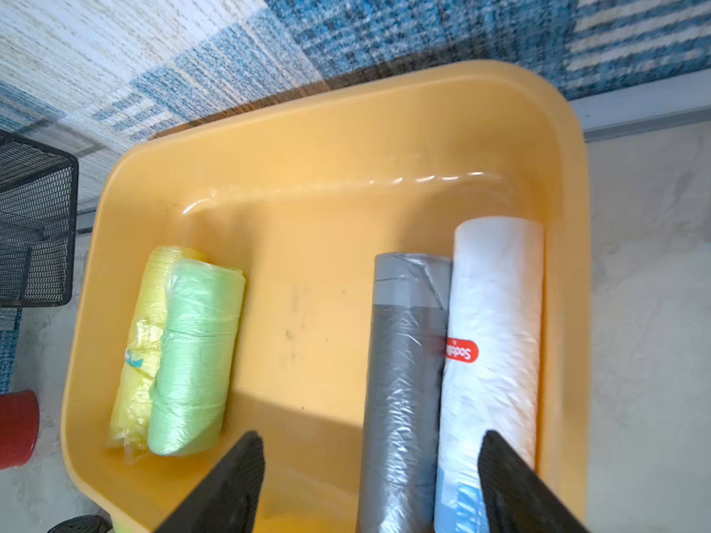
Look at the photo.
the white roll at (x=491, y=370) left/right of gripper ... right
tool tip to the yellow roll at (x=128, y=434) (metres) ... 0.257
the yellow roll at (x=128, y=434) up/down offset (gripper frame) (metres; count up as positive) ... -0.128
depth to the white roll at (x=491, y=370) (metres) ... 0.144
